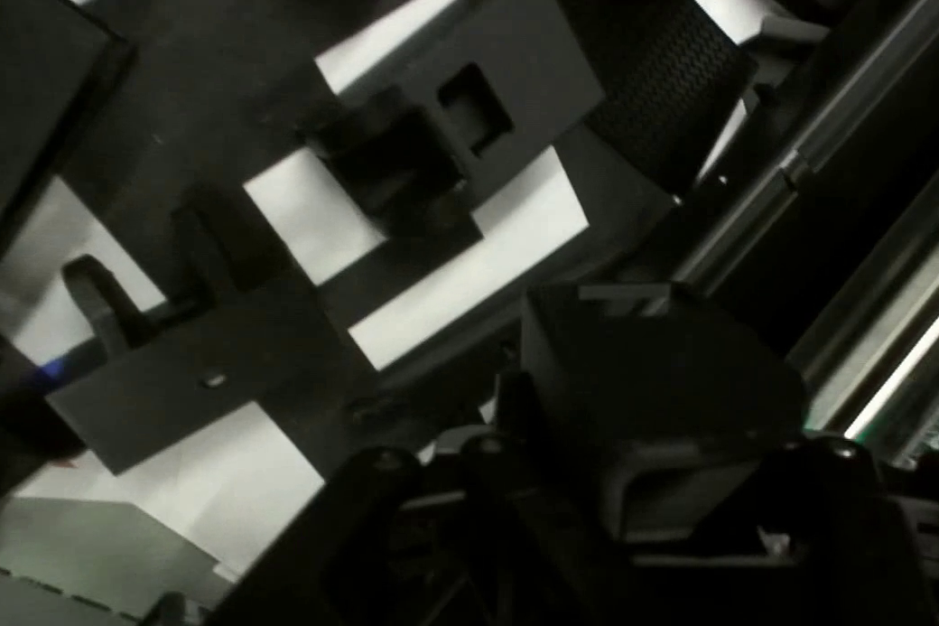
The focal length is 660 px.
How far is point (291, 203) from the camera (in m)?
0.225
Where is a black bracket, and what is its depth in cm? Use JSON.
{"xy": [483, 88], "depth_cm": 19.6}
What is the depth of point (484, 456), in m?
0.122
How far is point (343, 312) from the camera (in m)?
0.245
